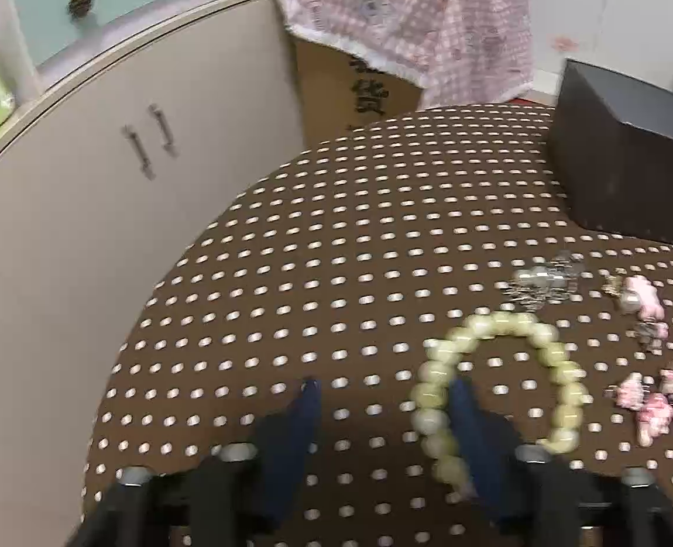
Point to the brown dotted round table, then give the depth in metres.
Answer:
(328, 264), 0.169 metres

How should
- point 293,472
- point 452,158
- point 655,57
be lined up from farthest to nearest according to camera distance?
1. point 655,57
2. point 452,158
3. point 293,472

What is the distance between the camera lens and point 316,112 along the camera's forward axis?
100.4 cm

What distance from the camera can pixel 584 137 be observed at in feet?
0.491

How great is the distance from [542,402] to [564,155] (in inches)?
5.90

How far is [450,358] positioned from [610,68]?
157.8 centimetres

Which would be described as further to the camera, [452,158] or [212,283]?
[452,158]

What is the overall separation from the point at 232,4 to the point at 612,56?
1359 millimetres

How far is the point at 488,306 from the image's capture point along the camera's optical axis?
0.144 m

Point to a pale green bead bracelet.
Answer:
(498, 379)

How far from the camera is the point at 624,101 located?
17.0 centimetres

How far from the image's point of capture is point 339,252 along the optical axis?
172 mm

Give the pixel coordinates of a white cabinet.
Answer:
(65, 206)

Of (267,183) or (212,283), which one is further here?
(267,183)

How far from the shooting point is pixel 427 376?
0.420ft

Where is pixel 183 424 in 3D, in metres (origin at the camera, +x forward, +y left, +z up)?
(0.127, 0.063, -0.058)

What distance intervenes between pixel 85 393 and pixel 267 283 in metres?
0.694

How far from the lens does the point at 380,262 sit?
0.165 metres

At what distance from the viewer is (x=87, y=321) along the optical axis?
0.577 m

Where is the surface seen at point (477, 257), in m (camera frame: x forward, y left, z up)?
(0.160, -0.066, 0.008)
